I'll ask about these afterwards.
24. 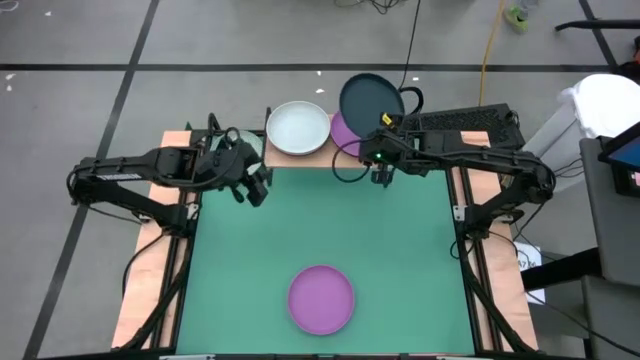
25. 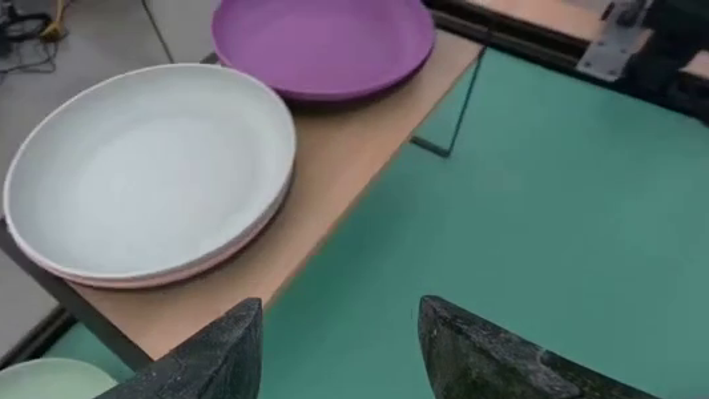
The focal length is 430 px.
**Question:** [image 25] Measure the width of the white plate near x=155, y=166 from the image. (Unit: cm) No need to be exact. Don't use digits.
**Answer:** Nineteen centimetres

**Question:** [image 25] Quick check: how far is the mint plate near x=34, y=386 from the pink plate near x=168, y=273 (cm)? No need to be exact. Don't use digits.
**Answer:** Twenty-five centimetres

